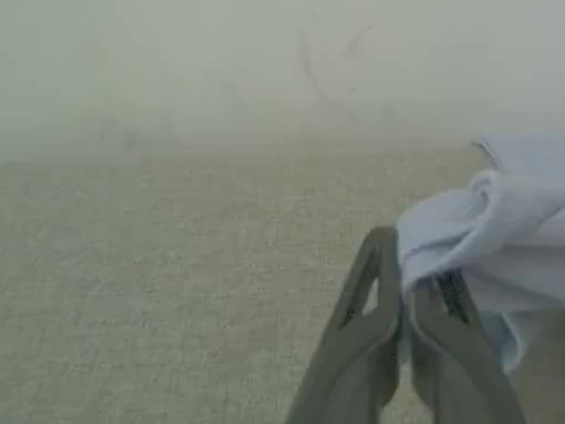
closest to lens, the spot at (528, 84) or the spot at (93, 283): spot at (93, 283)
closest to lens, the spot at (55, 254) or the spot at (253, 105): spot at (55, 254)
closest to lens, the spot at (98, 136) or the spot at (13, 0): spot at (13, 0)
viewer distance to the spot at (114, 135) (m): 0.453
